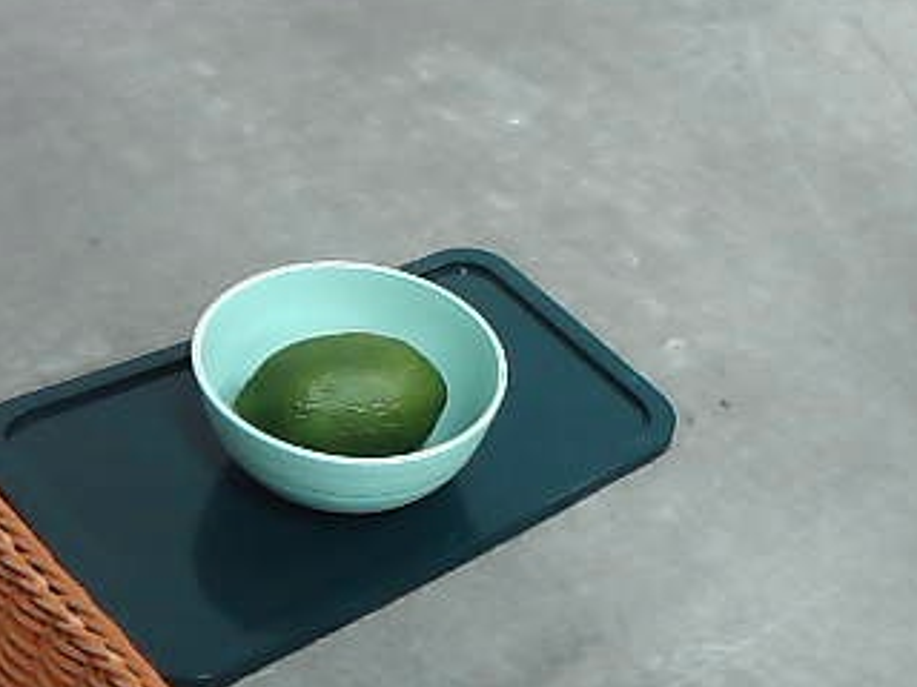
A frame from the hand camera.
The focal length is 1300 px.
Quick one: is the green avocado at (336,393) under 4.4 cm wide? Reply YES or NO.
NO
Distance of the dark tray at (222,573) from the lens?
Roughly 49.3 cm from the viewpoint.
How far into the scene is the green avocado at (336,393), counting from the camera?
Estimated at 51.0 cm.
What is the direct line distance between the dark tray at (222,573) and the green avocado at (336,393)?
I get 8.2 cm.
